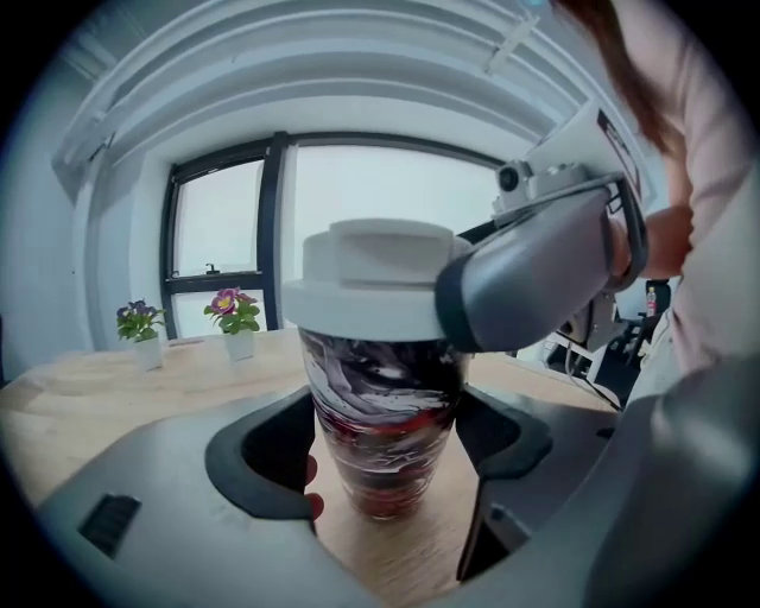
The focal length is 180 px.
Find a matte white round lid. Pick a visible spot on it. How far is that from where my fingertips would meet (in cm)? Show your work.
Where the fingertips would meet: at (395, 384), depth ≈ 11.0 cm
Matte white round lid: at (371, 273), depth ≈ 5.6 cm
Forward = object depth - fingertip depth = 5.6 - 11.0 = -5.4 cm
Right of the fingertips ≈ -1.2 cm
Down from the fingertips ≈ -6.2 cm
Total distance = sqrt(forward^2 + right^2 + down^2) = sqrt((-5.4)^2 + (-1.2)^2 + (-6.2)^2) = 8.3 cm
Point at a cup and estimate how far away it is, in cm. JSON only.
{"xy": [386, 399], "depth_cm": 6.5}
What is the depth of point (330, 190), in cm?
92.2
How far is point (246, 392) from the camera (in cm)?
22.2
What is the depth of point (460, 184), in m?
1.006
